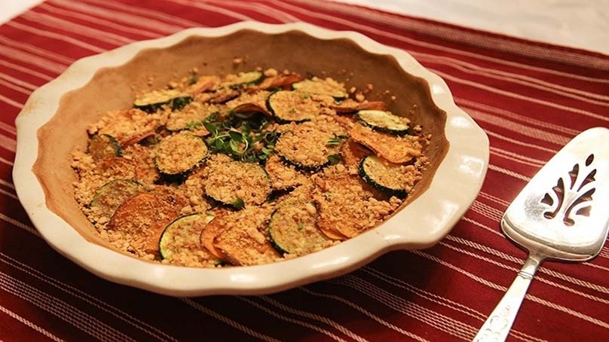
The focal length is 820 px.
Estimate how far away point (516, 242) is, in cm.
47.0
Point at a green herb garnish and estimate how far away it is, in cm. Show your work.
Pixel: (242, 138)
Opposite edges: (205, 127), (274, 142)
Size in pixels = √((274 - 205)² + (142 - 127)²) = 71 px
Physical size ≈ 4.5 cm
Distance = focal length × physical size / size in pixels = 820 × 4.5 / 71 = 52.0 cm
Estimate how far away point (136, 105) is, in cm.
55.8
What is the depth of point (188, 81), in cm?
58.2
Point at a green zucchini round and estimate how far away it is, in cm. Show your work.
Pixel: (186, 242)
Opposite edges: (181, 216), (189, 265)
Size in pixels = √((189 - 181)² + (265 - 216)²) = 50 px
Physical size ≈ 2.7 cm
Distance = focal length × physical size / size in pixels = 820 × 2.7 / 50 = 44.3 cm
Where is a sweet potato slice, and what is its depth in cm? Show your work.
Pixel: (145, 218)
Opposite edges: (123, 239), (175, 194)
Size in pixels = √((175 - 123)² + (239 - 194)²) = 69 px
Physical size ≈ 3.9 cm
Distance = focal length × physical size / size in pixels = 820 × 3.9 / 69 = 46.3 cm
